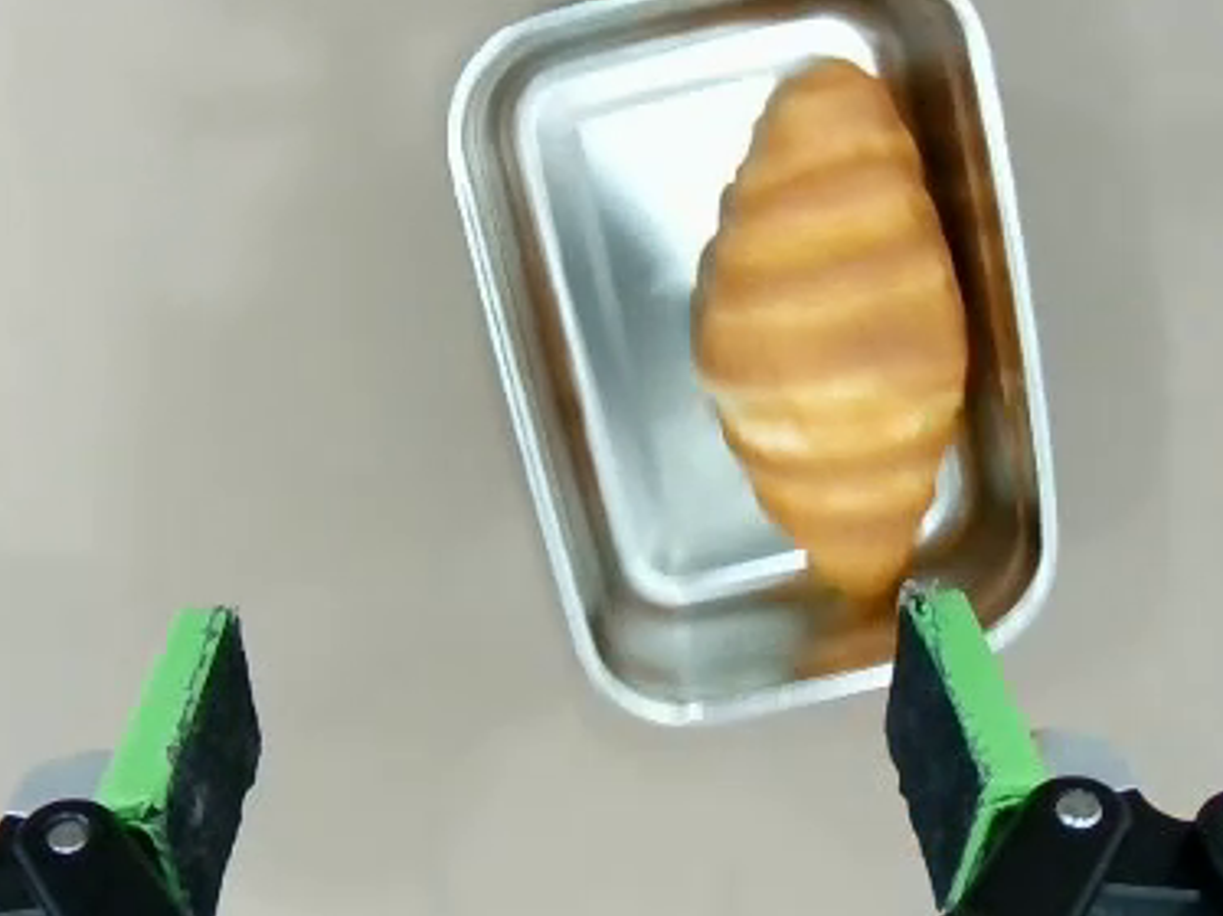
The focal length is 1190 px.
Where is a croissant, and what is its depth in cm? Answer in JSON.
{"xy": [828, 302], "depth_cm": 28.6}
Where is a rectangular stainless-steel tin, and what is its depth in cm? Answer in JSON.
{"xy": [609, 109], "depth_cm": 31.8}
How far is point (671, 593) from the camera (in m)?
0.350
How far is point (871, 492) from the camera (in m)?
0.293
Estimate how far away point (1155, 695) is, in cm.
34.7
